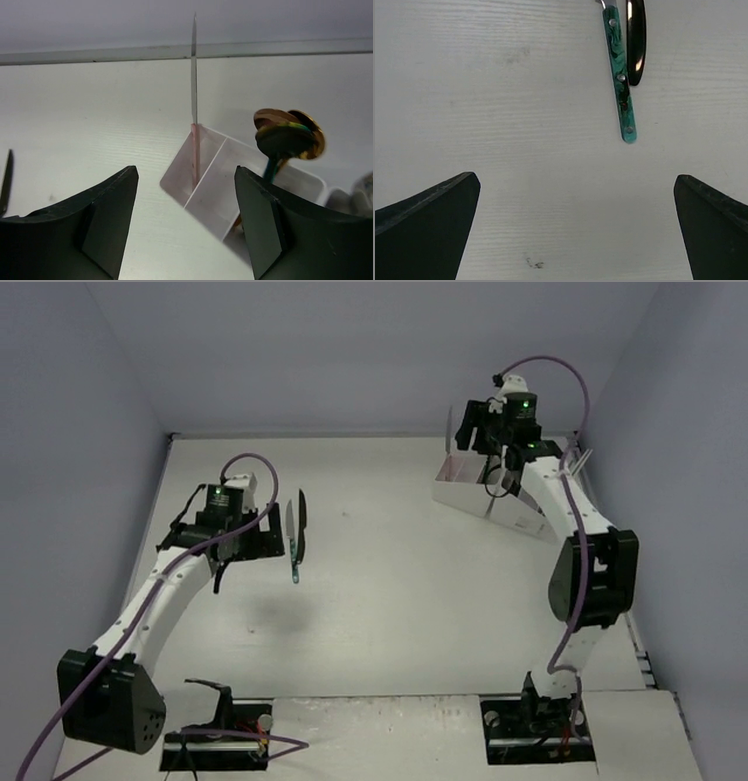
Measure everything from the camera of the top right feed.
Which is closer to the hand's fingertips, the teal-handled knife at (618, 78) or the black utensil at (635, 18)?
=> the teal-handled knife
